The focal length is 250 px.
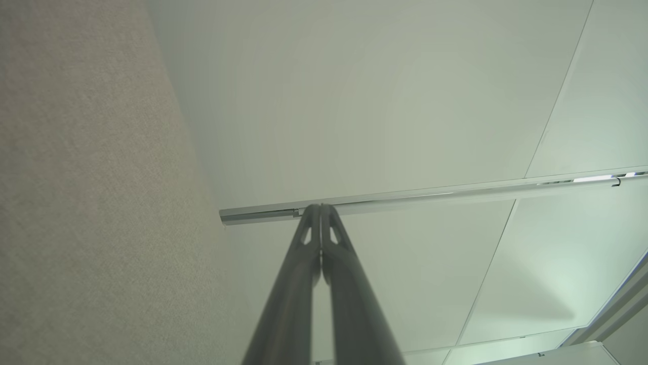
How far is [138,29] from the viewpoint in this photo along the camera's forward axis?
10.63 inches

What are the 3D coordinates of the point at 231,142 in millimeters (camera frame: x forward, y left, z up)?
(649, 249, 132)

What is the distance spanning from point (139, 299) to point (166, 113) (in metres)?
0.219

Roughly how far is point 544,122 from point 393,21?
559mm

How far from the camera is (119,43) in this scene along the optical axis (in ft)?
0.761

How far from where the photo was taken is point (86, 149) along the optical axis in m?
0.178

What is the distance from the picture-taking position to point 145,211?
23.7 cm

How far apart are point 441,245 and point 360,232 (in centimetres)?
33.2

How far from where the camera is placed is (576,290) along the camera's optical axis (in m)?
1.186

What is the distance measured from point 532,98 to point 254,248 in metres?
0.967

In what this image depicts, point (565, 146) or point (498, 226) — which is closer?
point (565, 146)

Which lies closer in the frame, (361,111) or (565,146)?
(361,111)

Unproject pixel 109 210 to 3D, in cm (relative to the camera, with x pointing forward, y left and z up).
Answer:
(19.3, 17.5, -1.5)

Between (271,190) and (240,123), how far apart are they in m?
0.216

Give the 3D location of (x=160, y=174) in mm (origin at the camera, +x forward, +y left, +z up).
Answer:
(273, 186, 20)

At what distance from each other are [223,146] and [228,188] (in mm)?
132

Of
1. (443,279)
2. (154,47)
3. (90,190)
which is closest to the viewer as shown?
(90,190)

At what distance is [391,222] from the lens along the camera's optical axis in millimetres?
857

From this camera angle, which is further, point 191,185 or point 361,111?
point 361,111

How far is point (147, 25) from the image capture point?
29.0 centimetres

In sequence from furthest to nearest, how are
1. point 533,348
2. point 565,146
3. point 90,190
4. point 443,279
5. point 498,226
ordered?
point 533,348, point 443,279, point 498,226, point 565,146, point 90,190

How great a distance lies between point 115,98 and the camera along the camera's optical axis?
0.216 m

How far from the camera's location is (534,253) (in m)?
1.001
